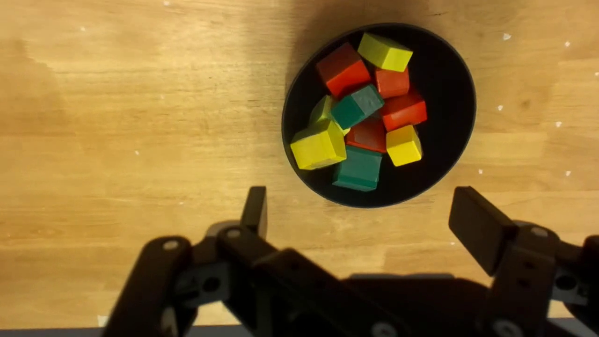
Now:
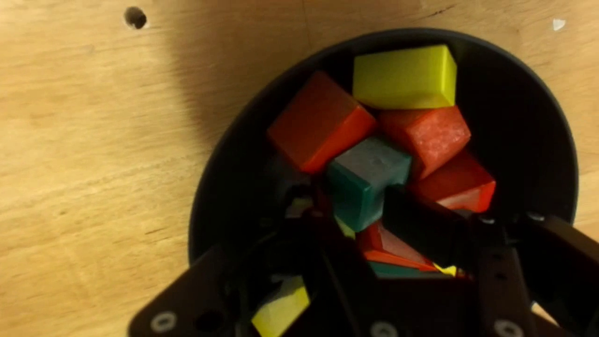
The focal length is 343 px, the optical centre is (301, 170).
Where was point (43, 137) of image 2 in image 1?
[213, 34]
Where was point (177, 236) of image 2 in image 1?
[263, 106]
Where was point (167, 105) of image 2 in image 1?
[280, 32]
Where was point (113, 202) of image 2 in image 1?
[236, 78]
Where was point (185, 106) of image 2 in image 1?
[288, 34]
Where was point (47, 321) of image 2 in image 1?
[183, 136]
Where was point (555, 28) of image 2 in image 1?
[504, 38]
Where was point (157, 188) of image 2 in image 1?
[261, 77]
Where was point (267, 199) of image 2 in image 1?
[318, 97]
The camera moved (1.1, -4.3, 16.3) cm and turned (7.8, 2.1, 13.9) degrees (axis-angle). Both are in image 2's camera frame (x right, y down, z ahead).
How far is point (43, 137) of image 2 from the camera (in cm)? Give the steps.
In image 1: (213, 34)
Lens distortion: small
With the camera's turn undone = (213, 34) rotated by (-7.8, -2.1, -13.9) degrees = (179, 109)
Disparity in x = 179 − 43 = 136 px
Pixels from centre = 179 − 301 = -122 px
Depth = (focal length × move right − pixels from centre × move ahead) ÷ disparity = (343 × 1.1 − (-122) × 16.3) ÷ 136 = (377.3 − (-1988.6)) ÷ 136 = 2365.9 ÷ 136 = 17.4 cm
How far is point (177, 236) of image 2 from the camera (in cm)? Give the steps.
In image 1: (263, 106)
Lens distortion: small
With the camera's turn undone = (263, 106) rotated by (-7.8, -2.1, -13.9) degrees = (242, 165)
Disparity in y = 165 − 236 = -71 px
Pixels from centre = 165 − 170 = -5 px
Depth = (focal length × move down − pixels from centre × move ahead) ÷ disparity = (343 × (-4.3) − (-5) × 16.3) ÷ (-71) = (-1474.9 − (-81.5)) ÷ (-71) = -1393.4 ÷ (-71) = 19.6 cm
